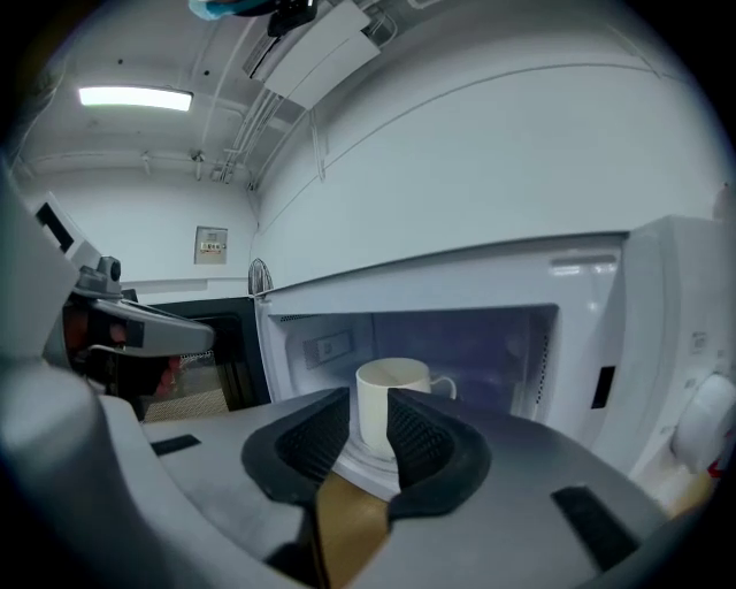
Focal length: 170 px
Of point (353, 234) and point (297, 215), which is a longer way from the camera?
point (297, 215)
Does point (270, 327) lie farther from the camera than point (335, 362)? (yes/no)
no
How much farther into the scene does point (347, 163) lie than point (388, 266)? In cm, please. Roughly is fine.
approximately 97 cm
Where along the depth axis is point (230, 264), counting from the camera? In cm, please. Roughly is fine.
approximately 200 cm
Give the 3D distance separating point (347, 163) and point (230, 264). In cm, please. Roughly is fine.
approximately 203 cm
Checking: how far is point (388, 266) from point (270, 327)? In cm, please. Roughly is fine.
approximately 19 cm
